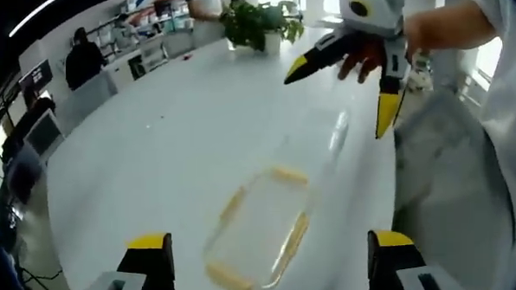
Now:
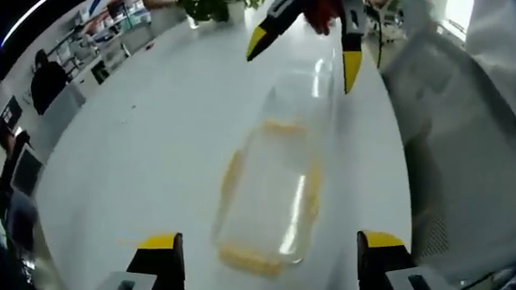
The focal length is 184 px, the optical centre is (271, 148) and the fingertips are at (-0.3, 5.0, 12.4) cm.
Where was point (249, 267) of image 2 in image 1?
[227, 285]
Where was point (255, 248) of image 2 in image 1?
[237, 270]
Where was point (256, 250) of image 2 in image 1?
[237, 271]
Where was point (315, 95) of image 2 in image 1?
[328, 147]
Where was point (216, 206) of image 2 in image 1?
[213, 228]
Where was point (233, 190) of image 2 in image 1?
[231, 219]
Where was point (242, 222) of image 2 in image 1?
[232, 248]
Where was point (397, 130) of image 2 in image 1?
[393, 193]
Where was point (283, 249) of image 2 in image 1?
[262, 276]
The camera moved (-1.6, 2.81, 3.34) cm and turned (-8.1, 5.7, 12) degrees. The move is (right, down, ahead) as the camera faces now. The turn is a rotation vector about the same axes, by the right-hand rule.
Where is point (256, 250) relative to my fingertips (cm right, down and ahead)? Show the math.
In image 1: (237, 271)
Lens distortion: large, but it has little effect on this depth
With the camera's turn undone = (237, 271) rotated by (8.1, -5.7, -12) degrees = (244, 244)
Parallax in x = 244 - 256 = -12 px
Pixels from centre = 244 - 271 = -27 px
Depth = (focal length · move right - pixels from centre · move ahead) / parallax = (184 · (-1.6) - (-27) · 3.34) / (-12) = (-294.4 - (-90.18)) / (-12) = -204.22 / (-12) = 17.0 cm
Right of the camera ≈ -1.6 cm
Down from the camera ≈ 10.6 cm
From the fingertips = (right, down, depth) - fingertips = (-1.6, 10.6, 17.0) - (-0.3, 5.0, 12.4) = (-1.3, 5.6, 4.6) cm
Between the fingers? no
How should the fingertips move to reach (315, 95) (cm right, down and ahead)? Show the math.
In image 1: (328, 147)
Lens distortion: too large to triangulate
Depth by eye ≈ 31.7 cm
Right of the camera ≈ 8.0 cm
Down from the camera ≈ -9.5 cm
From the fingertips = (right, down, depth) - fingertips = (8.0, -9.5, 31.7) - (-0.3, 5.0, 12.4) = (8.3, -14.5, 19.3) cm
Between the fingers? no
